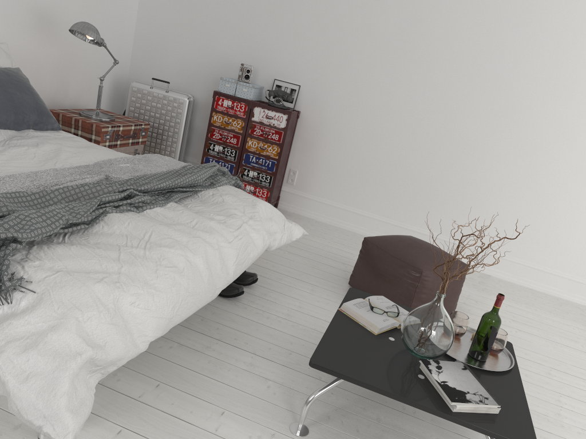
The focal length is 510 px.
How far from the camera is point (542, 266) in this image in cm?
431

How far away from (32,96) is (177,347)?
6.46 feet

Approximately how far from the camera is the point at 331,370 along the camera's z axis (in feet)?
6.02

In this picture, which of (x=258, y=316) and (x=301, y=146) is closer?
(x=258, y=316)

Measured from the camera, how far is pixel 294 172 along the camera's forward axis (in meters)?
4.77

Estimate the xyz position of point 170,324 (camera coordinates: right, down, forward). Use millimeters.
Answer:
(-447, 384, 1857)

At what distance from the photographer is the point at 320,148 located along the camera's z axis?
15.3 feet

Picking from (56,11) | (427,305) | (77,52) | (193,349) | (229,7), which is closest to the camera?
(427,305)

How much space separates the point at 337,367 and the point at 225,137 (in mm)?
3116

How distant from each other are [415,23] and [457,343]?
2.92m

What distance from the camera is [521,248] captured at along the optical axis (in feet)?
14.2

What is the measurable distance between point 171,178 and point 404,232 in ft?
8.06

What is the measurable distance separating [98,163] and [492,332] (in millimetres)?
2111

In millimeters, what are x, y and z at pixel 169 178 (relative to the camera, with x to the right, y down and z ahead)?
(-688, -227, 2816)

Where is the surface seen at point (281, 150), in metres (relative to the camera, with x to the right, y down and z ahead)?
(-0.10, -0.61, 4.47)

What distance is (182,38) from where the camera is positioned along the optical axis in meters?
4.82

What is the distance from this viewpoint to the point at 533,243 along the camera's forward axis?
4.29 metres

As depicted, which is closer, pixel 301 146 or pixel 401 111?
pixel 401 111

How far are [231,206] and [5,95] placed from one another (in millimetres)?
1530

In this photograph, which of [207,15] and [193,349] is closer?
[193,349]

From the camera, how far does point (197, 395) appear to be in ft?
6.61

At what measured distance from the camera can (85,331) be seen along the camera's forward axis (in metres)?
1.47

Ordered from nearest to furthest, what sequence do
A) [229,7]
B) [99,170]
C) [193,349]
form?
[193,349], [99,170], [229,7]
